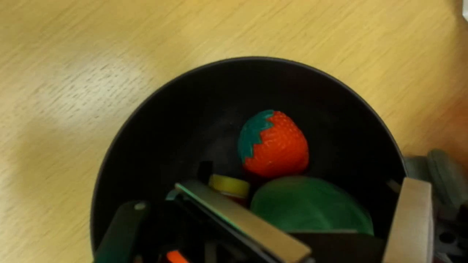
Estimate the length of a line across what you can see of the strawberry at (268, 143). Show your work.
Physical span ≈ 4.7 cm
Opposite edges: (237, 150), (304, 137)
Span in the image = sqrt((304 - 237)^2 + (150 - 137)^2) = 68 px
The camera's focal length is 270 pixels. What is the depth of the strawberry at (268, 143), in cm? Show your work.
Depth = focal length * physical span / span in the image = 270 * 4.7 / 68 = 18.7 cm
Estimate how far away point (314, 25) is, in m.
0.213
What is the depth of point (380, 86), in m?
0.215
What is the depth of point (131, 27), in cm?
20.1
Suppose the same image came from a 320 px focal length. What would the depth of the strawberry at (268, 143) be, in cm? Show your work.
Depth = focal length * physical span / span in the image = 320 * 4.7 / 68 = 22.1 cm
